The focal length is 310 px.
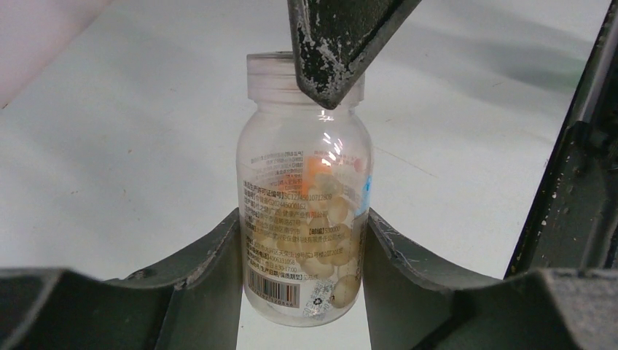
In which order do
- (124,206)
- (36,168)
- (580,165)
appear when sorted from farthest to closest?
(36,168), (124,206), (580,165)

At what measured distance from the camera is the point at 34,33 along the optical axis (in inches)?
19.39

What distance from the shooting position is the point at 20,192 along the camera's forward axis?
1.356ft

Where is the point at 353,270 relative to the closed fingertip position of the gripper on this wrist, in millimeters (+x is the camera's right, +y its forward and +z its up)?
(17, -35, -16)

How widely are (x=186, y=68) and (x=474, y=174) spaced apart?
0.412 metres

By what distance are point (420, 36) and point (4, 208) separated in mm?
599

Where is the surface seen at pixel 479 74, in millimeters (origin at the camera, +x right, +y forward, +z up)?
(211, 390, 126)

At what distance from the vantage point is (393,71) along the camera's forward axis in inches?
16.05

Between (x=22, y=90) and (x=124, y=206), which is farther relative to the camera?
(x=22, y=90)

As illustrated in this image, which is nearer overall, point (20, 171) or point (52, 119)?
point (20, 171)

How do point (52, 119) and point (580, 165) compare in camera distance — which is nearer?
point (580, 165)

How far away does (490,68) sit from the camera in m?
0.391

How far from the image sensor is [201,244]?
0.098m

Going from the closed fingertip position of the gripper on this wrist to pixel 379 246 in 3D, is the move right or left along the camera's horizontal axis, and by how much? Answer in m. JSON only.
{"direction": "right", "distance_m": 0.025}

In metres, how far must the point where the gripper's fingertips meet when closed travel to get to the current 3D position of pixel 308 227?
0.047

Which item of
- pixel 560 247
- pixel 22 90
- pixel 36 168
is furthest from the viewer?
pixel 22 90

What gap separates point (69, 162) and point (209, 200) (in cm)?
22.0

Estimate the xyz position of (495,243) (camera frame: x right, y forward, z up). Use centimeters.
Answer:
(18.3, 30.9, -6.8)

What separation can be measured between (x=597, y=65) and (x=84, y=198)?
0.650 metres

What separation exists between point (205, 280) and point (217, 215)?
0.292 m

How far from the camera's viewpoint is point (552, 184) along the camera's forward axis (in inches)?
12.74

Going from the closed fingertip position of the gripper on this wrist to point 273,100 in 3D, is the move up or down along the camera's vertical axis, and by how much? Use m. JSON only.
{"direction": "up", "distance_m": 0.043}

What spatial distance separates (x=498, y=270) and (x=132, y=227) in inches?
15.69

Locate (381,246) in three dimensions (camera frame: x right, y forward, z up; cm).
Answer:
(2.3, 10.4, -2.4)

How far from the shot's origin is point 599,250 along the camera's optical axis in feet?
0.953

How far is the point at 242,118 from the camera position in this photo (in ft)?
1.342

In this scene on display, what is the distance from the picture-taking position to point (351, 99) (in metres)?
0.103
